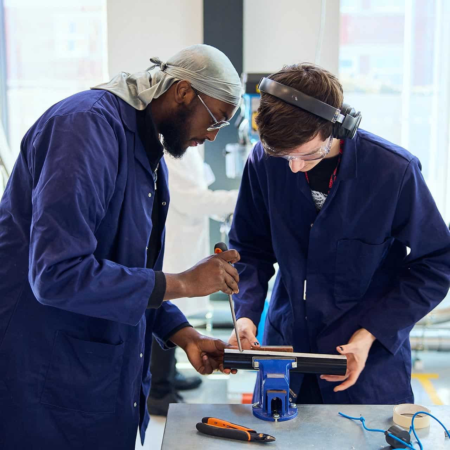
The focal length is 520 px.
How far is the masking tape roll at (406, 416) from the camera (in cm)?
112.8
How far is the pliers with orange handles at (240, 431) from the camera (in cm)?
109.0
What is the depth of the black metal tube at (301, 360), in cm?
118.7
